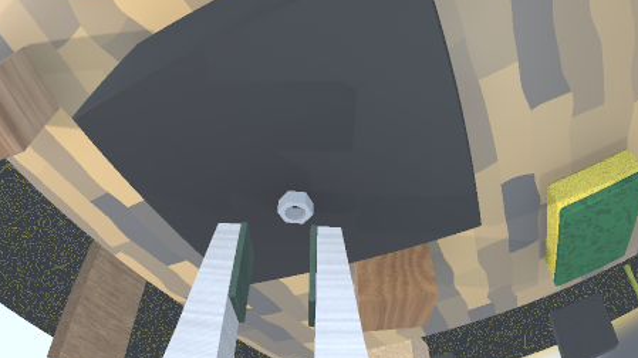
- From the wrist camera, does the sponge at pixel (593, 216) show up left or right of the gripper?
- Right.
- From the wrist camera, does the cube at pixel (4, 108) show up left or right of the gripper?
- Left.
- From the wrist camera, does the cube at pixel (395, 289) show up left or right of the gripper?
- Right.
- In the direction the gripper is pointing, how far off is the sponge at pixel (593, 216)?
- Approximately 4.6 cm.
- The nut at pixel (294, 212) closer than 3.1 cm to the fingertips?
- Yes.
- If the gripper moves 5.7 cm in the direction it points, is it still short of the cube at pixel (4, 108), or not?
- No.
